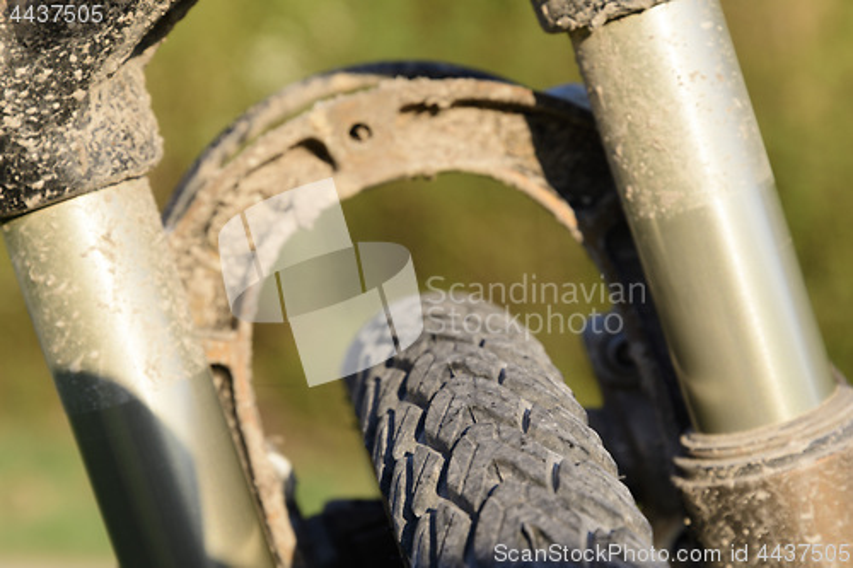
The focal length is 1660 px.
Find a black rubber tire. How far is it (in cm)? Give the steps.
Pixel: (488, 449)
Opposite edges: (369, 326), (608, 565)
Span in pixels = sqrt((608 - 369)^2 + (565 - 326)^2) = 338 px
Physical span ≈ 9.0 cm
Distance from the camera = focal length * physical span / span in pixels = 1660 * 9.0 / 338 = 44.2 cm
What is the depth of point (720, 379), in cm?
49.4
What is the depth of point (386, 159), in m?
0.540
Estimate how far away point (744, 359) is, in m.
0.489
